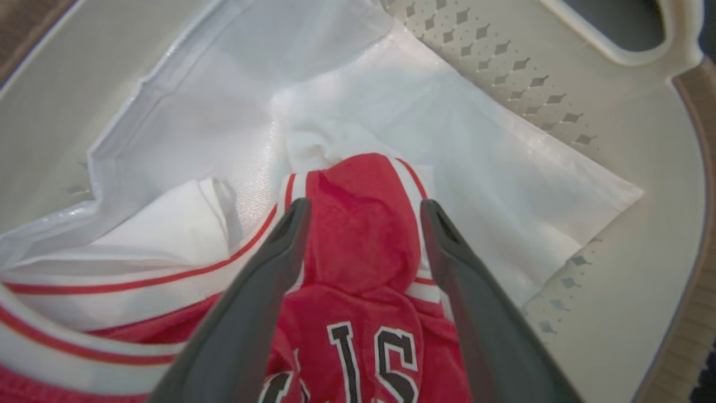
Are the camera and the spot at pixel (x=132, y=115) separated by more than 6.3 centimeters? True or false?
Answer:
true
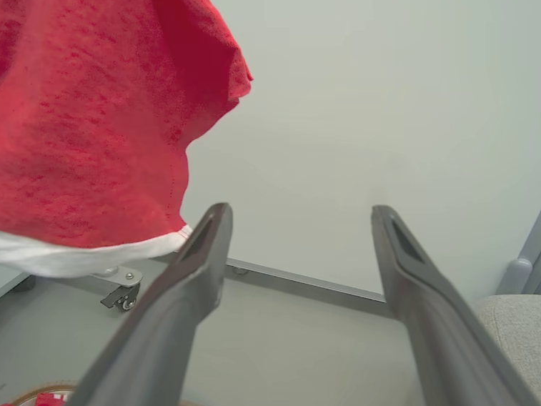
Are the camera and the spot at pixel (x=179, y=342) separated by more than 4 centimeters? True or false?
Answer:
true
